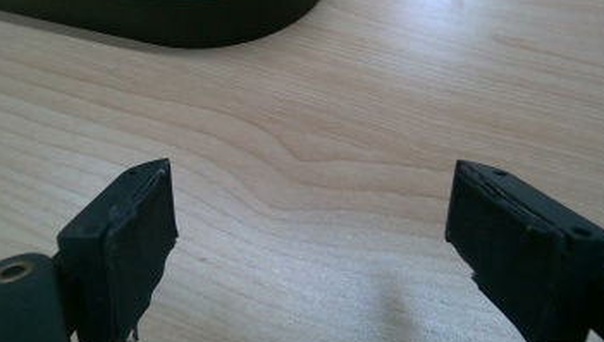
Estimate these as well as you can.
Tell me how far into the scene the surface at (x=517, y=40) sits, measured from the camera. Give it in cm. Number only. 20
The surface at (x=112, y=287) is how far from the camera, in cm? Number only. 6
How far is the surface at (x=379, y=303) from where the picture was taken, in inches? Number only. 5
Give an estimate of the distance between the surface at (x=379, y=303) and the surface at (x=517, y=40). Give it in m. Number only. 0.16
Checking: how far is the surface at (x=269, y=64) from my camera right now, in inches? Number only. 8
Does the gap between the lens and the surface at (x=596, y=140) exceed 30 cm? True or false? false
